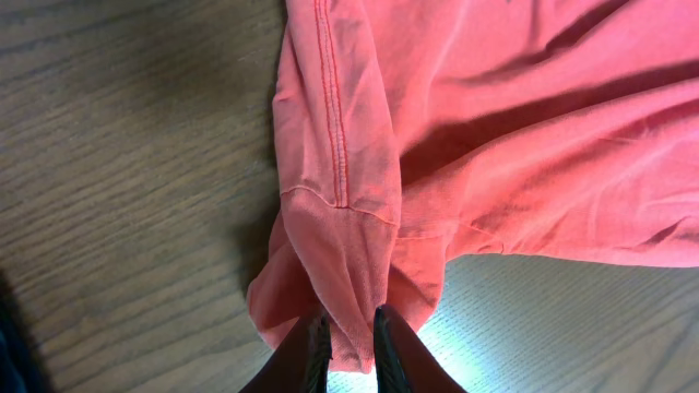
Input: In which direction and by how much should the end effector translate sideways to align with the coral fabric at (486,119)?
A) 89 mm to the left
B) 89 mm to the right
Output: B
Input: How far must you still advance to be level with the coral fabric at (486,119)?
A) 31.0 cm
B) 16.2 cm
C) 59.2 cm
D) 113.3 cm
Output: B
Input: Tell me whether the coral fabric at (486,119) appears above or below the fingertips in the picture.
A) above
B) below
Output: A
